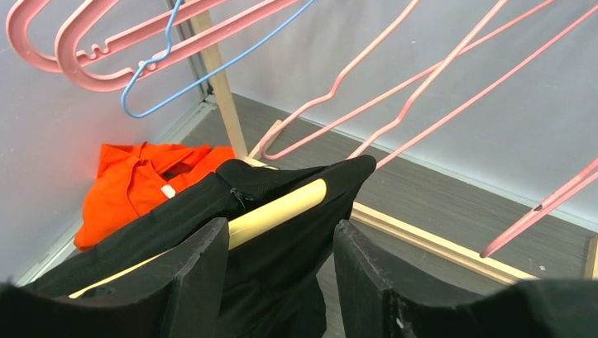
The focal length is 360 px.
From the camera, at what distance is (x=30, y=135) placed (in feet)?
1.957

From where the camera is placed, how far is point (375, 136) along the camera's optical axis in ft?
2.382

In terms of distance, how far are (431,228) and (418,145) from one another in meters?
0.169

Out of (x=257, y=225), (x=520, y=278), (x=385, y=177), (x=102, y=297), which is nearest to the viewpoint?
(x=102, y=297)

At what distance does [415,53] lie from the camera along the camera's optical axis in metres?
0.576

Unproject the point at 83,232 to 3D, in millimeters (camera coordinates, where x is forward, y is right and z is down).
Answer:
(624, -389, 115)

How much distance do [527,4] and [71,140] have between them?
759mm

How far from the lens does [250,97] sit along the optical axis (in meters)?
0.871

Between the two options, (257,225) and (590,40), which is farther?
(590,40)

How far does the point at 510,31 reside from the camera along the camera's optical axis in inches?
19.09

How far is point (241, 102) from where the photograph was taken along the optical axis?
0.862 meters

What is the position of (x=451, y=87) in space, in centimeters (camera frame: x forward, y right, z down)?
(58.5, 24.3, -13.1)

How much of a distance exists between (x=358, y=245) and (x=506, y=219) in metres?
0.620

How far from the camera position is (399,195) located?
668 millimetres

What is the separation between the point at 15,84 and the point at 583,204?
0.945 m

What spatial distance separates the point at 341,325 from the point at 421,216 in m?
0.240

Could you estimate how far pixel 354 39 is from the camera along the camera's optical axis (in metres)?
0.614

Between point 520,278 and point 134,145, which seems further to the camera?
point 134,145

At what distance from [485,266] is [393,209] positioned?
0.562 feet

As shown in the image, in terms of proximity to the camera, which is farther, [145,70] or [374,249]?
[145,70]

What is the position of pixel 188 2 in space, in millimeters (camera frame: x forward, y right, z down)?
(417, -128, -193)

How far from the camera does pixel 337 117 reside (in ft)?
2.523

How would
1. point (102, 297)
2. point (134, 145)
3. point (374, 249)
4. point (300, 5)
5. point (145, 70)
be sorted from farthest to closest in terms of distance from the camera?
point (134, 145)
point (300, 5)
point (145, 70)
point (374, 249)
point (102, 297)
